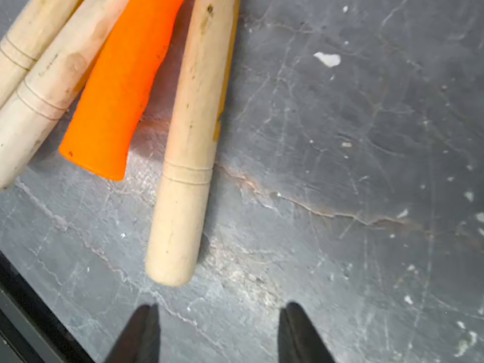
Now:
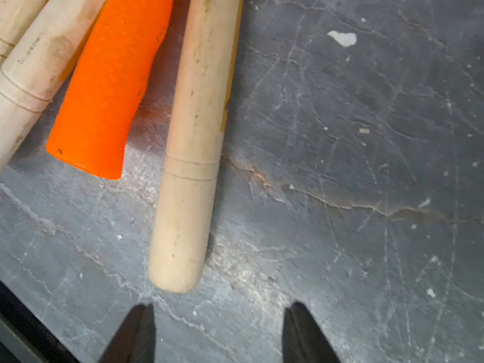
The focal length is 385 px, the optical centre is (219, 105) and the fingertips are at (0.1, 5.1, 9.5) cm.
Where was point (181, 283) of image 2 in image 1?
[173, 277]
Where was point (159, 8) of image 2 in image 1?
[161, 30]
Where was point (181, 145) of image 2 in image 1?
[176, 151]
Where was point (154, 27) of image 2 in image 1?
[156, 47]
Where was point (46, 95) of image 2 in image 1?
[62, 105]
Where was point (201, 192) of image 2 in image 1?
[194, 195]
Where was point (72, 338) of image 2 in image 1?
[78, 326]
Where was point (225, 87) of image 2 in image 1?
[218, 101]
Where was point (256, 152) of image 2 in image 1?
[247, 161]
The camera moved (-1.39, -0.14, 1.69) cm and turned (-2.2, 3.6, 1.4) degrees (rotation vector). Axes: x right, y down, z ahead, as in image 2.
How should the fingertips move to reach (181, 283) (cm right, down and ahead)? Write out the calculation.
Same point in image 1: (173, 277)
Lens distortion: small
Corrected for the turn = (173, 277) rotated by (2.2, -3.6, -1.4) degrees = (153, 262)
Parallax in x = 153 - 181 = -28 px
Pixels from centre = 153 - 219 = -66 px
Depth = (focal length * move right - pixels from centre * move ahead) / parallax = (385 * (-1.39) - (-66) * 1.69) / (-28) = (-535.15 - (-111.54)) / (-28) = -423.61 / (-28) = 15.1 cm
Right of the camera: about -1.5 cm
Down from the camera: about 6.5 cm
Offset = (right, down, depth) - fingertips = (-1.5, 6.5, 15.1) - (0.1, 5.1, 9.5) = (-1.6, 1.4, 5.6) cm
If I closed now, would that point be between the fingertips? no
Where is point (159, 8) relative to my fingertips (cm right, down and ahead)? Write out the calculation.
Same point in image 1: (161, 30)
Lens distortion: small
Corrected for the turn = (161, 30) rotated by (2.2, -3.6, -1.4) degrees = (133, 15)
Parallax in x = 133 - 159 = -26 px
Pixels from centre = 133 - 219 = -86 px
Depth = (focal length * move right - pixels from centre * move ahead) / parallax = (385 * (-1.39) - (-86) * 1.69) / (-26) = (-535.15 - (-145.34)) / (-26) = -389.81 / (-26) = 15.0 cm
Right of the camera: about -2.4 cm
Down from the camera: about -3.5 cm
Offset = (right, down, depth) - fingertips = (-2.4, -3.5, 15.0) - (0.1, 5.1, 9.5) = (-2.5, -8.6, 5.5) cm
If I closed now, would that point be between the fingertips? no
